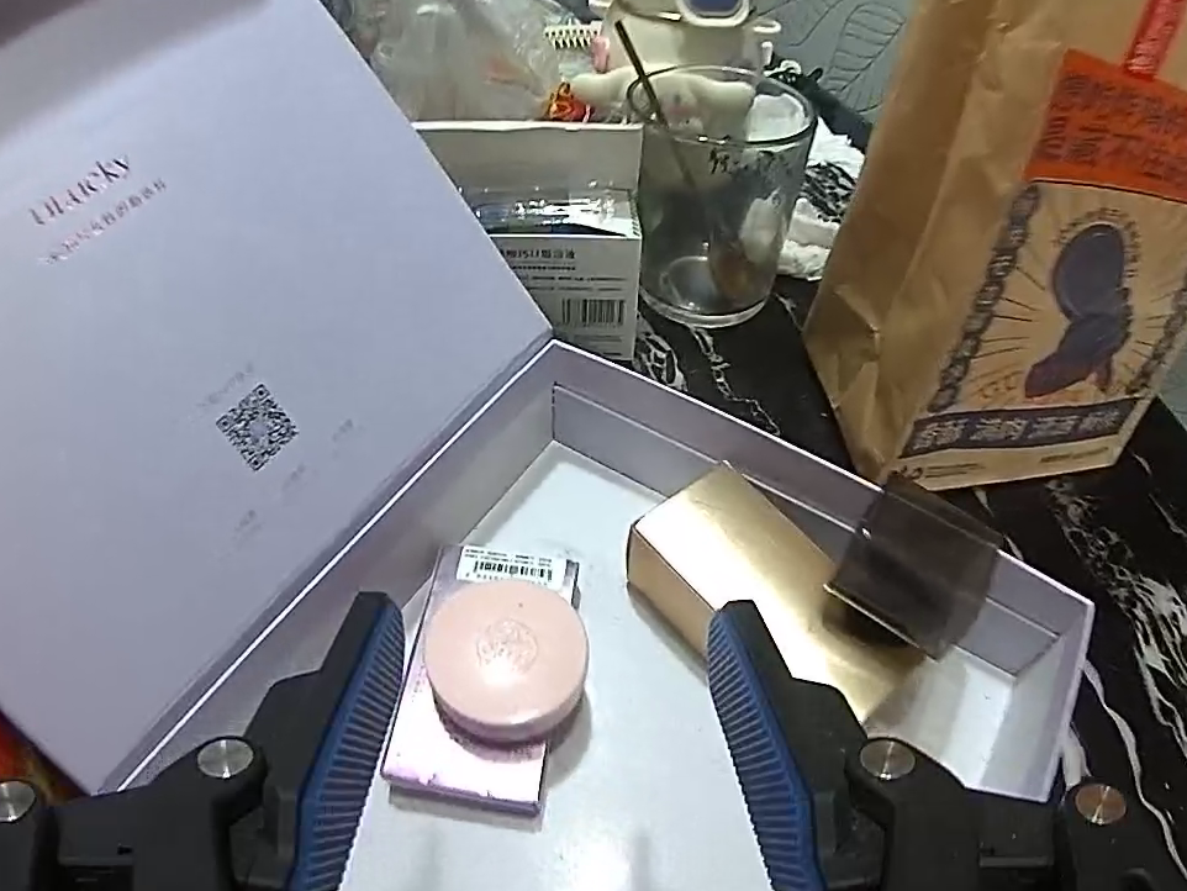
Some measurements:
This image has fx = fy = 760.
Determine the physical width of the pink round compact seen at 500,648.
about 48 mm

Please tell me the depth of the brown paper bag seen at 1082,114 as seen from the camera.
about 170 mm

